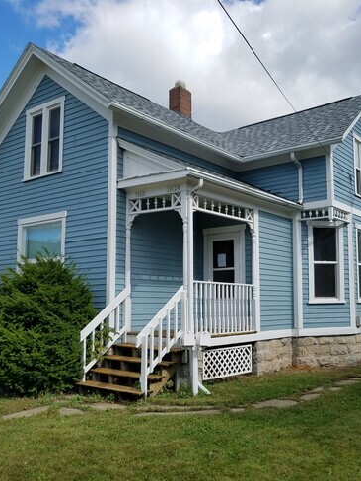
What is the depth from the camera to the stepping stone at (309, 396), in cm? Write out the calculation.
Edges: (299, 398), (318, 395)
True span parallel to the image plane ≈ 30.2 cm
Span in the image = √((318 - 299)² + (398 - 395)²) = 19 px
Focal length ≈ 490 px
Depth = focal length × true span / span in the image = 490 × 30.2 / 19 = 778.8 cm
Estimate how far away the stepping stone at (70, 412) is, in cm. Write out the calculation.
Edges: (58, 411), (82, 411)
True span parallel to the image plane ≈ 32.8 cm
Span in the image = 82 - 58 = 24 px
Depth = focal length × true span / span in the image = 490 × 32.8 / 24 = 669.7 cm
